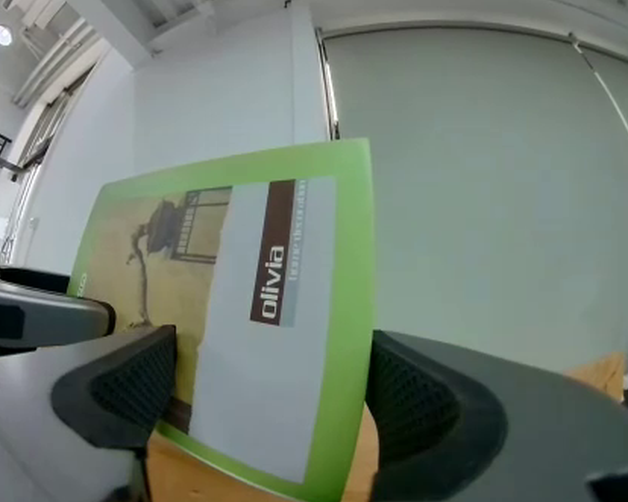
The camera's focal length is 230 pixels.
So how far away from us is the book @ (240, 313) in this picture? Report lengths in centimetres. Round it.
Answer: 9cm.
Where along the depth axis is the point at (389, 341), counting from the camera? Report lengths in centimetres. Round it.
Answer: 7cm.
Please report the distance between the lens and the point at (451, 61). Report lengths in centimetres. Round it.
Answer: 75cm.
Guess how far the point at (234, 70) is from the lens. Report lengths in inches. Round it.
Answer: 30in.
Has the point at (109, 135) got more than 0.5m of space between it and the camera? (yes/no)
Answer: Yes.
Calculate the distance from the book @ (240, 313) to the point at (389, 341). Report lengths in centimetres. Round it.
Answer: 5cm.
